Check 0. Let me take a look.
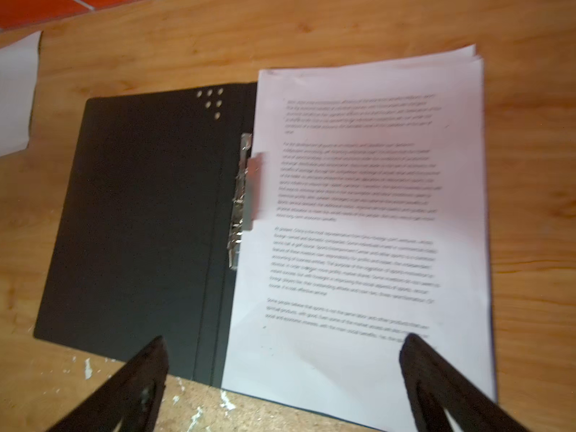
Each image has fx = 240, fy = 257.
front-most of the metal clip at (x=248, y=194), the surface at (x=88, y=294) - The metal clip at (x=248, y=194)
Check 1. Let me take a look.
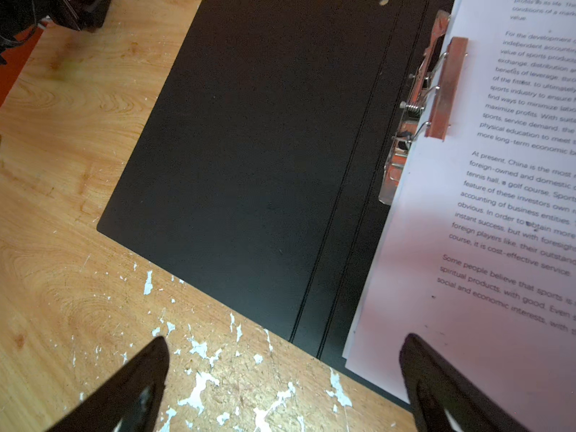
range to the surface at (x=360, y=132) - 7.3in
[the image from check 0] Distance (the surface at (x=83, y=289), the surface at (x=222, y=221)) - 7.8in
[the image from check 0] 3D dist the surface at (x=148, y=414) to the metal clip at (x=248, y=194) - 7.5in
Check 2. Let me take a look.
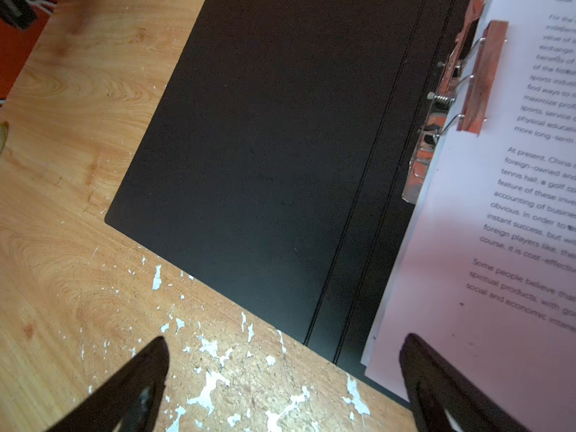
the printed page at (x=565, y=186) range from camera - 5.1in
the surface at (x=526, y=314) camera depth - 4.9in
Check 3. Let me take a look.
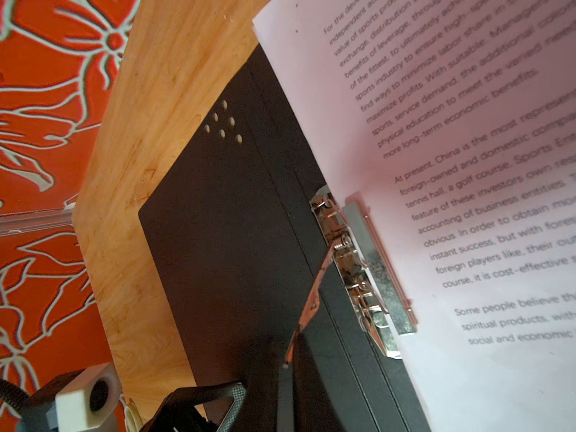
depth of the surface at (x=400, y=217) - 4.8in
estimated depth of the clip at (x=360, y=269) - 5.5in
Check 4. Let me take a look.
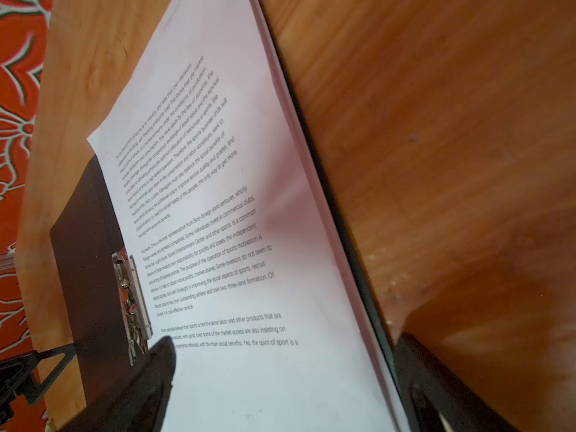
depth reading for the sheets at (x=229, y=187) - 5.5in
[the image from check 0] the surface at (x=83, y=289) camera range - 11.7in
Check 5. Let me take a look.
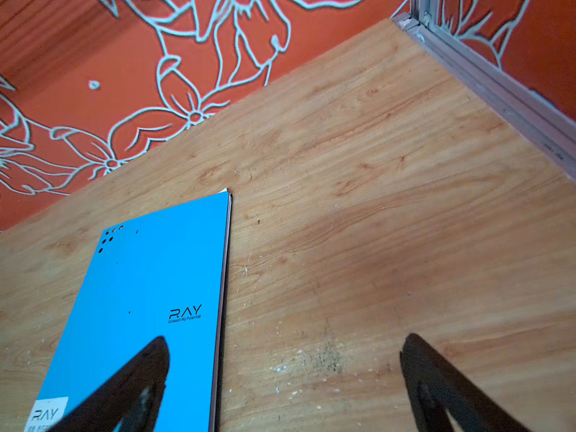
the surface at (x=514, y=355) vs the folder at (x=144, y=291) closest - The surface at (x=514, y=355)
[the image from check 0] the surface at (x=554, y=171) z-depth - 7.7in
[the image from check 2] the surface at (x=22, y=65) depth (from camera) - 17.3in
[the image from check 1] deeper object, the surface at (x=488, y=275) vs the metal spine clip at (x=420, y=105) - The metal spine clip at (x=420, y=105)
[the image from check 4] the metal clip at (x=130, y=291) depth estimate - 9.2in
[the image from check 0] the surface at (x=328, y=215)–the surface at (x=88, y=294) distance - 11.8in
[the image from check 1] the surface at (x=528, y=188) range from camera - 5.5in
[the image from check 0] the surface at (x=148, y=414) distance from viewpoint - 3.2in
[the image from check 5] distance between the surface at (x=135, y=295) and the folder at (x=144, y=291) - 0.5in
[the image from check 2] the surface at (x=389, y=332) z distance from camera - 5.4in
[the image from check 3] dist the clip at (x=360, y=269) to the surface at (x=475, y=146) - 3.1in
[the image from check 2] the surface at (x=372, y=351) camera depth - 5.4in
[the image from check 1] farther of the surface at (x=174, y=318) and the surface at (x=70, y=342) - The surface at (x=70, y=342)
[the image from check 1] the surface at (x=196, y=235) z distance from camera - 8.4in
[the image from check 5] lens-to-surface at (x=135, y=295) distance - 12.2in
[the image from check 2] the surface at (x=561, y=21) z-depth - 5.7in
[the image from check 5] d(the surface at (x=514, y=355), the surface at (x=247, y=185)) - 12.0in
